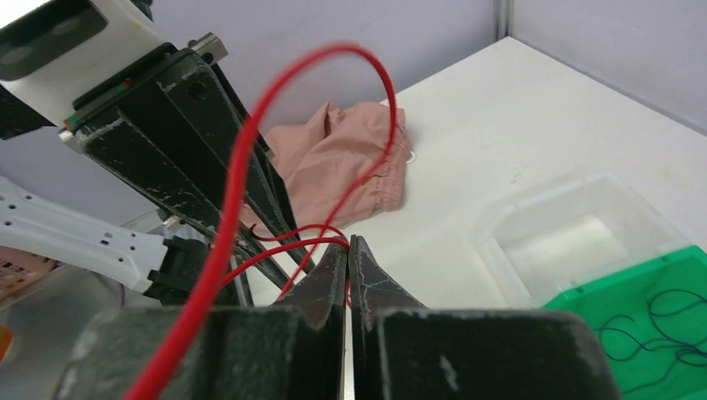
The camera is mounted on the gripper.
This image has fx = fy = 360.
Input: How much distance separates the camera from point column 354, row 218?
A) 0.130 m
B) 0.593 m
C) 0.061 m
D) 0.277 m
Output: B
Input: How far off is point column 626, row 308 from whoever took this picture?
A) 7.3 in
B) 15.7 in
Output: B
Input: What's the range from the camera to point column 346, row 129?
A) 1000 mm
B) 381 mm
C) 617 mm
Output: C
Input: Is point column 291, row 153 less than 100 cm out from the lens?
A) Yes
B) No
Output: A
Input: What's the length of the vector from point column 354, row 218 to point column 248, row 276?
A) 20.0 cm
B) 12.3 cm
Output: A
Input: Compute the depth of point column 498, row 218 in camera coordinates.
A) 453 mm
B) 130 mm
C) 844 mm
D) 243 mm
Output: A
